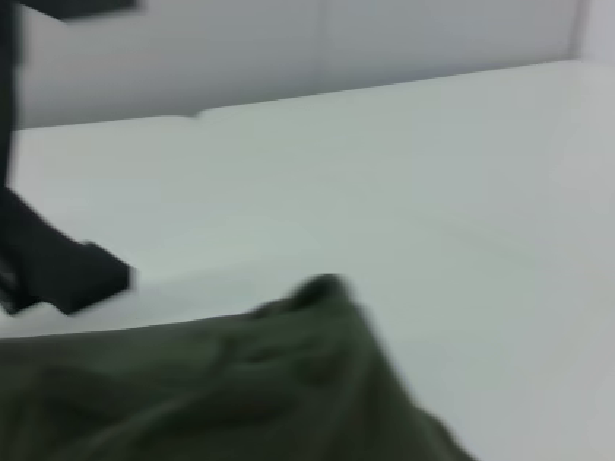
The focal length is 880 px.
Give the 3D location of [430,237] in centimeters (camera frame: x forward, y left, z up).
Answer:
(59.4, -8.1, -0.5)

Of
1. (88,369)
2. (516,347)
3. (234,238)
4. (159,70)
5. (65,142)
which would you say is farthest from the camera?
(159,70)

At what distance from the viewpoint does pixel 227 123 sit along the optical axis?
2.854 feet

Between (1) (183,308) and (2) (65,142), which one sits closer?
(1) (183,308)

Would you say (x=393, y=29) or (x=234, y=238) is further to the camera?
(x=393, y=29)

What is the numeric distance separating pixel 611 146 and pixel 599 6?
40.4 centimetres

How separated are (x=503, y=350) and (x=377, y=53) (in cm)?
66.5

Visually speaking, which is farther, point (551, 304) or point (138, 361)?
point (551, 304)

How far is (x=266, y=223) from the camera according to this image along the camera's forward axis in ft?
1.990

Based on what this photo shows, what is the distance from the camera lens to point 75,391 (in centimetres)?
30.5

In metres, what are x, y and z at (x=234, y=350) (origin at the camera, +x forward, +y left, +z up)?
(0.352, 0.029, -0.048)

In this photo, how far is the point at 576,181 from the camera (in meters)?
0.724

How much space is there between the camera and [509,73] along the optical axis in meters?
1.142

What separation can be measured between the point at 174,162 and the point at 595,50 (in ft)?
2.218

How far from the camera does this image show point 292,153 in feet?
2.548

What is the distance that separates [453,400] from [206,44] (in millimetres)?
623

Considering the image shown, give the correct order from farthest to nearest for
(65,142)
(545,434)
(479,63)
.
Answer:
(479,63), (65,142), (545,434)

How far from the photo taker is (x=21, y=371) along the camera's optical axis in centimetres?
31.3

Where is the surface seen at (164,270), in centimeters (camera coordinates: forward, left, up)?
(52.3, 8.5, -2.4)

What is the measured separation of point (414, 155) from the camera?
2.576 ft

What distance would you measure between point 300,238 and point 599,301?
0.618ft

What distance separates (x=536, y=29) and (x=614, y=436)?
2.879ft

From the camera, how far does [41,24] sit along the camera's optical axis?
0.833 m
